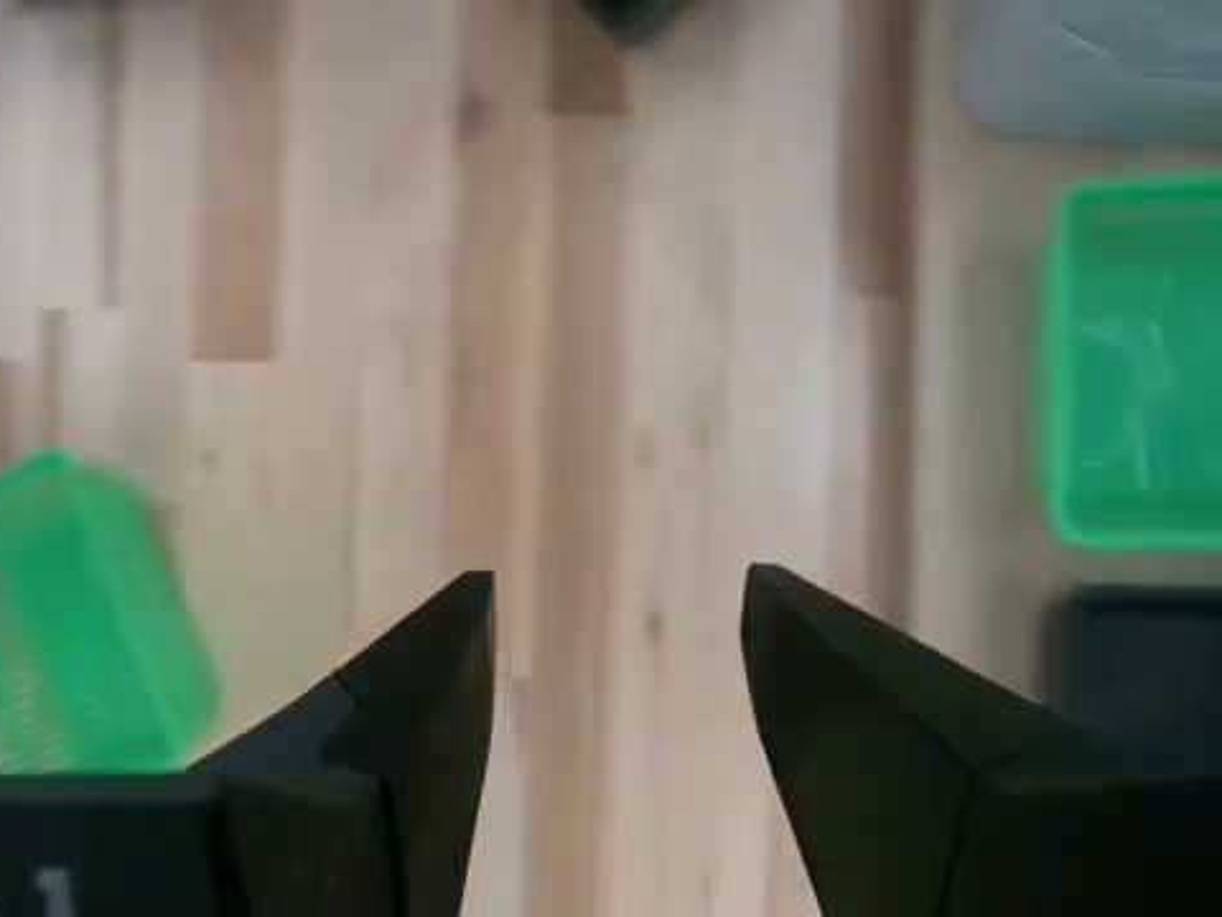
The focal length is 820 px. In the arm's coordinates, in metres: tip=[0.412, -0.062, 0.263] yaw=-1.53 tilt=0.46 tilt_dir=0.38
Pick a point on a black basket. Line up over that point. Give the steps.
Black basket: pixel (1210, 668)
Going straight down, the gripper lands at: (655, 541)
Offset right in the image: about 0.200 m
Offset up in the image: about -0.044 m
Image right, in the arm's axes = (cos(yaw), sin(yaw)) = (cos(-1.53), sin(-1.53)) = (0.041, -0.999)
Image up, in the arm's axes = (-sin(yaw), cos(yaw)) = (0.999, 0.041)
Move = offset right * image right + offset up * image up = 0.200 * (0.041, -0.999) + (-0.044) * (0.999, 0.041) = (-0.036, -0.202) m
New position = tip + move = (0.412, -0.062) + (-0.036, -0.202) = (0.376, -0.264) m
Distance to move = sqrt((-0.036)^2 + (-0.202)^2) = 0.205 m
Lined up to begin with (within 0.02 m)? 0.205 >= 0.02, so no
